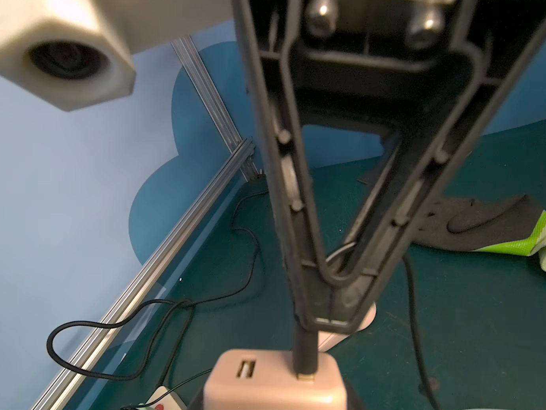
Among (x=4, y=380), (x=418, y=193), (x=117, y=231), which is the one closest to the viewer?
(x=418, y=193)

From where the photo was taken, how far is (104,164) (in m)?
0.490

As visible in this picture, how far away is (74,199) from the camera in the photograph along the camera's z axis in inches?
17.54

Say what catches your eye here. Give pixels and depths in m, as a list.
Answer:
- pink USB charger (274,398): 0.065 m

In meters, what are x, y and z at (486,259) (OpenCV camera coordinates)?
(0.270, 0.065, 0.329)

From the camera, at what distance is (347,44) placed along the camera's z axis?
62 millimetres

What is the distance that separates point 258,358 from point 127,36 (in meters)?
0.095

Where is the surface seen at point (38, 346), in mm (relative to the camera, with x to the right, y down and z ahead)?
(-360, 203, 386)

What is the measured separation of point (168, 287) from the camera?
55.5 cm

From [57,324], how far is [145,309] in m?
0.140

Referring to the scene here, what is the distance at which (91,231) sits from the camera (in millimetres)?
461

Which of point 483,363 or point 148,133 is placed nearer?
point 483,363

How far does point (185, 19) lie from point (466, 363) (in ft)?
1.149

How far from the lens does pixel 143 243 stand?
1.750 ft

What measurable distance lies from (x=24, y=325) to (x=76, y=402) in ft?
0.472

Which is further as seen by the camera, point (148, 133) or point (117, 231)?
point (148, 133)

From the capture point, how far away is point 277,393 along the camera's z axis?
0.214ft

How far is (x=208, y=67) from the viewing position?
2.211 feet
